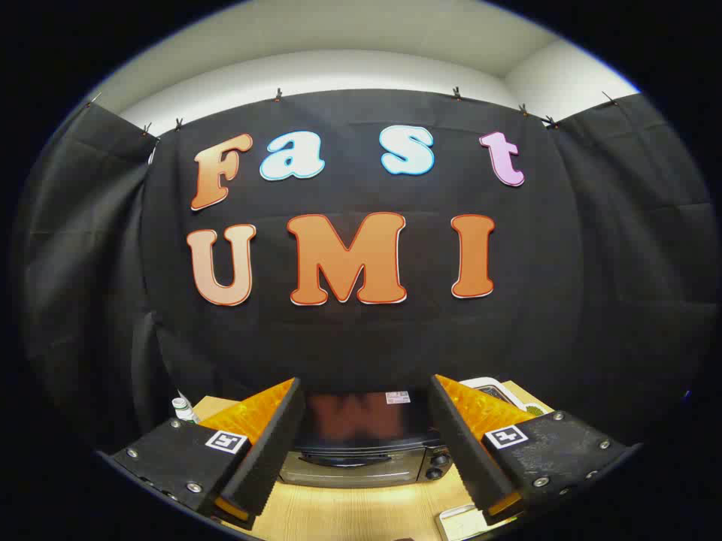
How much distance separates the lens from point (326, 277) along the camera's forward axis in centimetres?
70.5

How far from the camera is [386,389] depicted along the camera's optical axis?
0.710 meters

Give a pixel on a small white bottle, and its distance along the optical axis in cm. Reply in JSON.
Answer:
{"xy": [182, 407], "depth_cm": 33.0}

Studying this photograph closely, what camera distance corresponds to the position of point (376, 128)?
0.709 meters

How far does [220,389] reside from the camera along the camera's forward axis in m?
0.734

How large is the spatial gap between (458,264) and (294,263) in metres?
0.495

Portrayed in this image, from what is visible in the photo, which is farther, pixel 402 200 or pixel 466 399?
pixel 402 200

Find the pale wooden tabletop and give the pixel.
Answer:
(355,510)

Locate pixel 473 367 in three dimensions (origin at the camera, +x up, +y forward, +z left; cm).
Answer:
(-37.3, 71.5, -38.4)

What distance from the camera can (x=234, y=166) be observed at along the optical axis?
2.319 feet

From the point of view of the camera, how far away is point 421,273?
0.713 m

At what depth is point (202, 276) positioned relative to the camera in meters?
0.720

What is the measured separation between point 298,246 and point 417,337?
1.558 feet

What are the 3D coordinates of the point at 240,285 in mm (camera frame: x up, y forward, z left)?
(-50, 715, 383)

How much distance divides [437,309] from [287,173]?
677 mm

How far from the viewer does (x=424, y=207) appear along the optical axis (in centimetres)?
71.4

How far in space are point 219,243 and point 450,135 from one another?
0.904 metres
